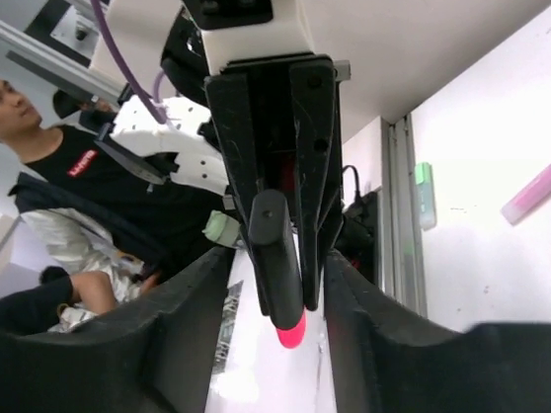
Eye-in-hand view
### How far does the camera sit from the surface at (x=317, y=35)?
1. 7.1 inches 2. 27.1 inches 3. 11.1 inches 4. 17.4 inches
2

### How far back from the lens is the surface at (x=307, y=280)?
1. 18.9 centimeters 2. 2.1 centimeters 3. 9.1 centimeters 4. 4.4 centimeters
1

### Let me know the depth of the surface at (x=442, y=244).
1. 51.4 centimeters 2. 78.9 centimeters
1

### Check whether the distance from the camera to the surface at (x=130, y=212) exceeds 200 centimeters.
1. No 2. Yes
1

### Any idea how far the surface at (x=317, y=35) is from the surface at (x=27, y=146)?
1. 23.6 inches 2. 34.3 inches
2

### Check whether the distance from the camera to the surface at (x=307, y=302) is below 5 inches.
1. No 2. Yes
1

